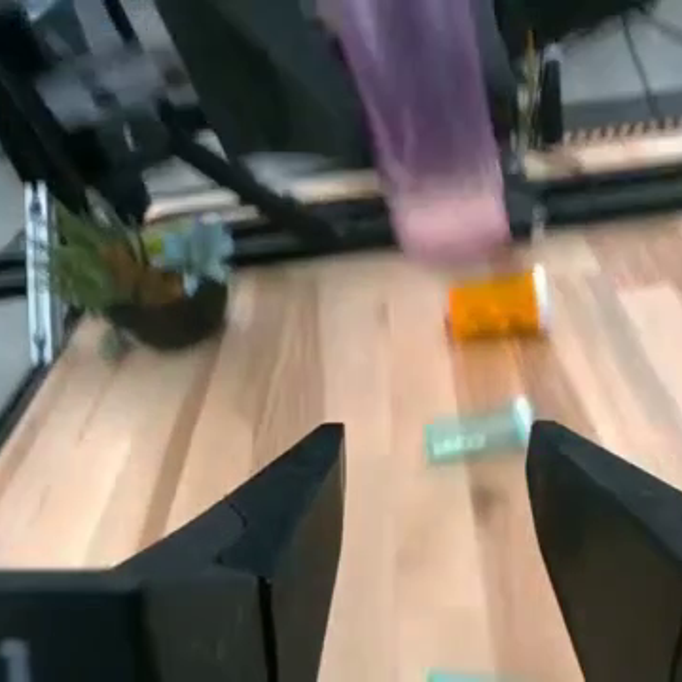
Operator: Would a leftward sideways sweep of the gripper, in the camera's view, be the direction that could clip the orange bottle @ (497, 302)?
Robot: No
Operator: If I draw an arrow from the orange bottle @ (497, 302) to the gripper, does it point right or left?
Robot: Left
